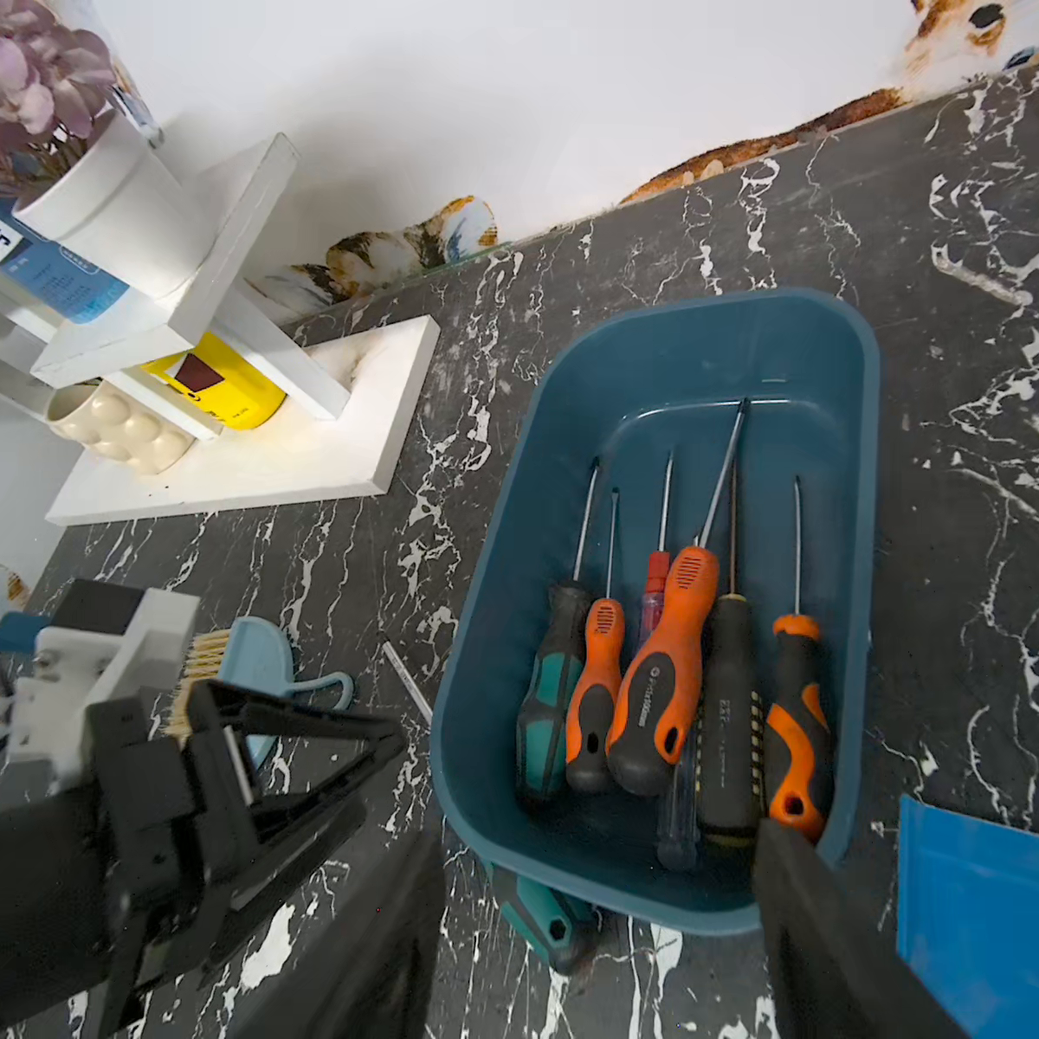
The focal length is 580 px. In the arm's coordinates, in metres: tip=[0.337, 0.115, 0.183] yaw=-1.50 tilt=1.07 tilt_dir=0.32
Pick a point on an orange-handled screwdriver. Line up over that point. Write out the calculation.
Orange-handled screwdriver: at (656, 705)
Going straight down, the gripper lands at: (774, 891)
Offset right in the image: about -0.032 m
Offset up in the image: about 0.059 m
Image right, in the arm's axes = (cos(yaw), sin(yaw)) = (cos(-1.50), sin(-1.50)) = (0.071, -0.997)
Image up, in the arm's axes = (-sin(yaw), cos(yaw)) = (0.997, 0.071)
Move = offset right * image right + offset up * image up = -0.032 * (0.071, -0.997) + 0.059 * (0.997, 0.071) = (0.057, 0.036) m
New position = tip + move = (0.337, 0.115) + (0.057, 0.036) = (0.394, 0.151) m
Length of the move = sqrt(0.057^2 + 0.036^2) = 0.067 m
Lined up to begin with (within 0.02 m)? 0.067 >= 0.02, so no
